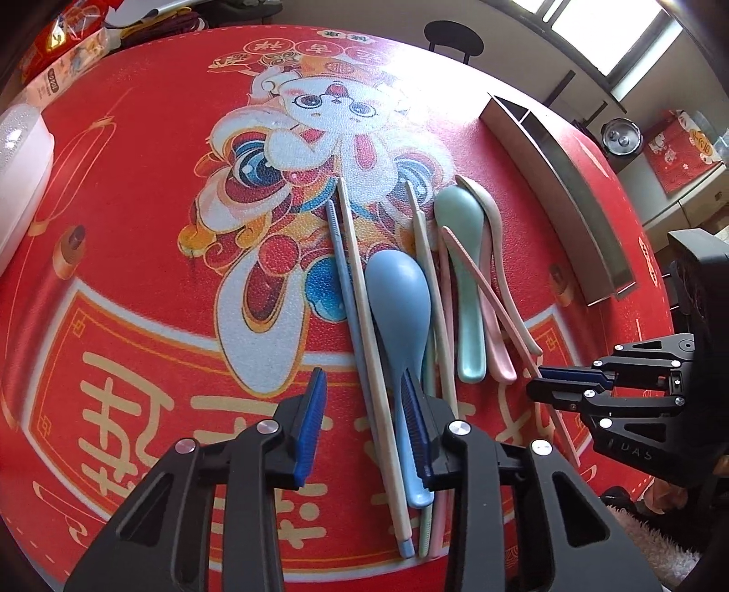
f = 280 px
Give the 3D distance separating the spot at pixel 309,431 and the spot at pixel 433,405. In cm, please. 4.3
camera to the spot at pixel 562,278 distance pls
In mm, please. 219
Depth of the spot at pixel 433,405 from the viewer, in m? 0.091
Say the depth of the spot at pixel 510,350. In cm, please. 17.6
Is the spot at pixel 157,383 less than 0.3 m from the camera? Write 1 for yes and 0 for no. 1
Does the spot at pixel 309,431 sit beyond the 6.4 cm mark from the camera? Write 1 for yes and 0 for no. 1
